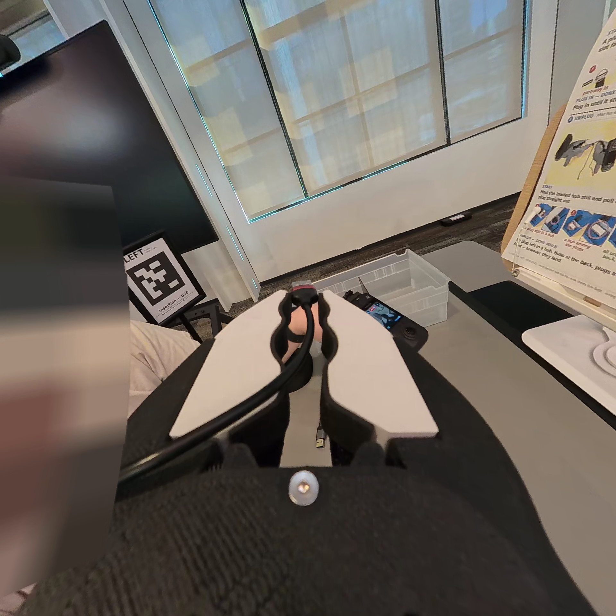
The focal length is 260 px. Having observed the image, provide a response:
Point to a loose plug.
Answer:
(320, 440)

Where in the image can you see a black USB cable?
(293, 366)

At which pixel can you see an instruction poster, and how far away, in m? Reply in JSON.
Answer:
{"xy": [573, 200], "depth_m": 0.320}

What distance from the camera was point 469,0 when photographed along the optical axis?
218.1 cm

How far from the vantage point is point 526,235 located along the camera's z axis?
0.38 metres

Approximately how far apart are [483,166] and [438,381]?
3.53 metres

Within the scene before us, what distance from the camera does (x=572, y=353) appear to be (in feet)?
1.30

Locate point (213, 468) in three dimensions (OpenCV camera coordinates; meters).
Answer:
(-0.022, 0.038, 0.061)

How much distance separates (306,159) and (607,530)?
118.18 inches

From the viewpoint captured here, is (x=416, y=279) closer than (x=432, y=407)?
No

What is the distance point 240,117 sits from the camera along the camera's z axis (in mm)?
2481

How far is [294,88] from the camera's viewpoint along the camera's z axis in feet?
7.88

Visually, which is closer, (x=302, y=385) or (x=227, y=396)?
(x=227, y=396)

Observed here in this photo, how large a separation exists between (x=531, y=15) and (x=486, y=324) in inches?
133.06

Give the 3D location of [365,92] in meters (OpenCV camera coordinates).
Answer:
(0.546, -2.032, 2.438)

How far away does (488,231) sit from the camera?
2423 mm

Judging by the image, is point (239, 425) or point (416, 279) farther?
point (416, 279)

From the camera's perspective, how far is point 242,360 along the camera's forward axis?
8.6cm

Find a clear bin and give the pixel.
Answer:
(416, 293)

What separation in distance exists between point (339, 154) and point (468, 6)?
59.10 inches

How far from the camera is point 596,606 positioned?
0.21m
